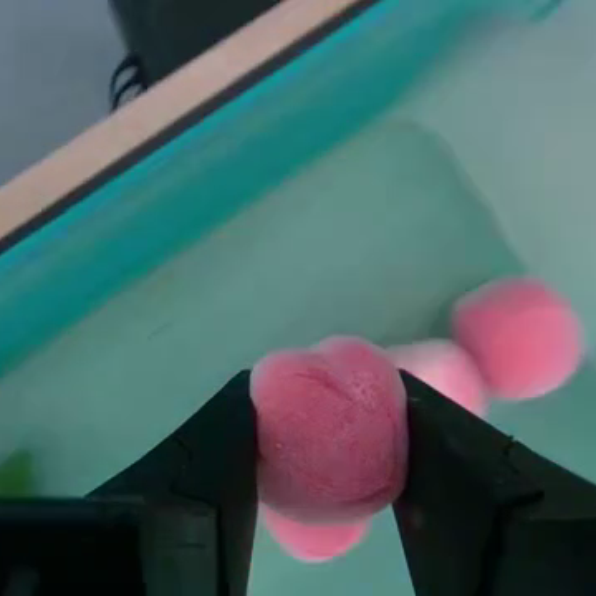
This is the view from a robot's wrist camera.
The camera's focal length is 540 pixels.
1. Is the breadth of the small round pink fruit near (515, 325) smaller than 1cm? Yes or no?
no
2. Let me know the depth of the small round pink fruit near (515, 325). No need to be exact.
around 14cm
